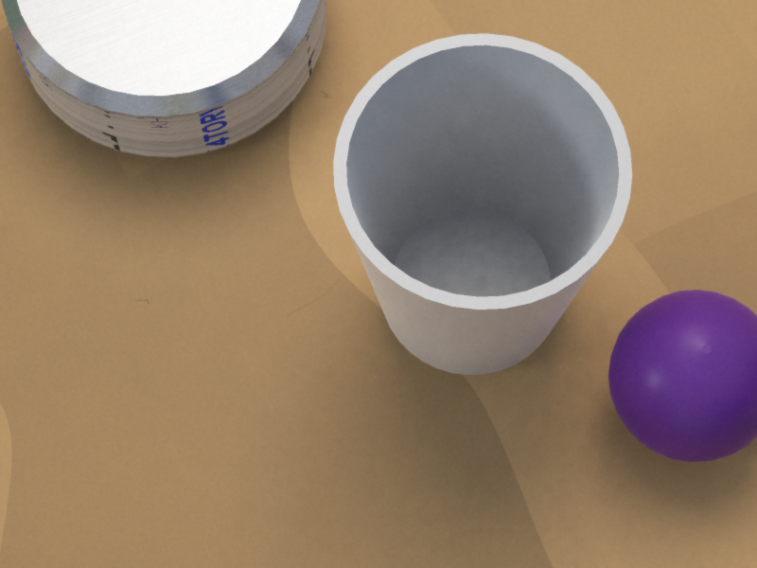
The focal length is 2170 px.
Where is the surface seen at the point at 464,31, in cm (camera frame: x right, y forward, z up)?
(2.4, 59.6, 6.9)

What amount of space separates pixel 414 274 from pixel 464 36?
0.276ft

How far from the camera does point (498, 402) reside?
1.837ft

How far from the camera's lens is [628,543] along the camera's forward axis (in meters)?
0.547

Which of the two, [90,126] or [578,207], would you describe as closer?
[578,207]

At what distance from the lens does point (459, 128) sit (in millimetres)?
537

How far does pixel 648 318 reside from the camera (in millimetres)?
530

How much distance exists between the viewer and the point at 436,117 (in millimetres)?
529

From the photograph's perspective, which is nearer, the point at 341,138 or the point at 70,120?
the point at 341,138

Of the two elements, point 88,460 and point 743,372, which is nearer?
point 743,372

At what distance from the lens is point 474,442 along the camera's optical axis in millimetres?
556

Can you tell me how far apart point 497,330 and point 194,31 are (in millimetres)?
118

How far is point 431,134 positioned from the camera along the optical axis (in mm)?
535

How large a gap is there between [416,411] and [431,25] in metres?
0.111

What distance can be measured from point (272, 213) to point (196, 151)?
0.086 feet

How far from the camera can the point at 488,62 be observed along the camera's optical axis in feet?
1.676

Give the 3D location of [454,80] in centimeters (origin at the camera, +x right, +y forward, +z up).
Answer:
(1.8, 51.7, 4.8)
